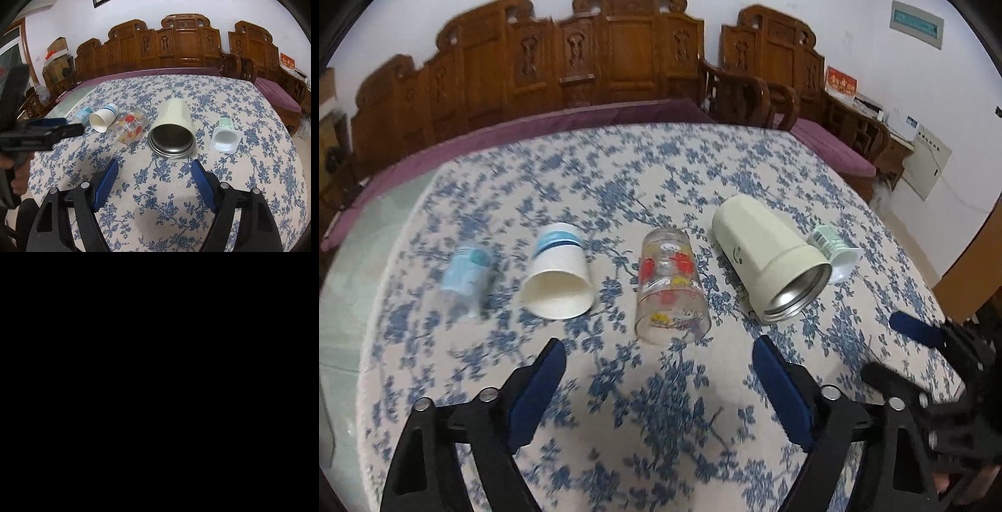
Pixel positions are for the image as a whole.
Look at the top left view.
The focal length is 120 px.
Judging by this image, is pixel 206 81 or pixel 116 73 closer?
pixel 206 81

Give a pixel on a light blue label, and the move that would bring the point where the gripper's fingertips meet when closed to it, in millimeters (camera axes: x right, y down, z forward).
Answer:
[84, 115], offset (-253, -93, 244)

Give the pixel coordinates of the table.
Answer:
(262,174)

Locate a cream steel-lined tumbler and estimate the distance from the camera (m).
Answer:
(173, 129), 0.242 m

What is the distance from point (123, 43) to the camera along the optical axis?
1.15 m

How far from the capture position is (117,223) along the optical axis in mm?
158

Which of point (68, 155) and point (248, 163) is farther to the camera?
point (68, 155)

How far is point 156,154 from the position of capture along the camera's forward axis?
0.26 meters

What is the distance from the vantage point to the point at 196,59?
1.03m

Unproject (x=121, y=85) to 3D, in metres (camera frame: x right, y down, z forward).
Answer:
(-0.186, -0.252, 0.620)

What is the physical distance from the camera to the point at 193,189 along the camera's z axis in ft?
0.62

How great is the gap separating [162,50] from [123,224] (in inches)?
55.08

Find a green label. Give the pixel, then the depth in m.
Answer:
[225,135], 0.212 m

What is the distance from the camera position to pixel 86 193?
0.201ft

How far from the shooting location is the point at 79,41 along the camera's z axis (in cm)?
121.2

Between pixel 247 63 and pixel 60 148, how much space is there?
1.15m

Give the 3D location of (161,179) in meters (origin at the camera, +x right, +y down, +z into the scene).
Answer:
(0.014, 0.093, 0.216)

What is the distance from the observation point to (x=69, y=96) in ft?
2.59

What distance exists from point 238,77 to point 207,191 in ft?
2.56

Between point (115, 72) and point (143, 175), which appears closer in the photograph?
point (143, 175)

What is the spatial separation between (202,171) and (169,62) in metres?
1.30
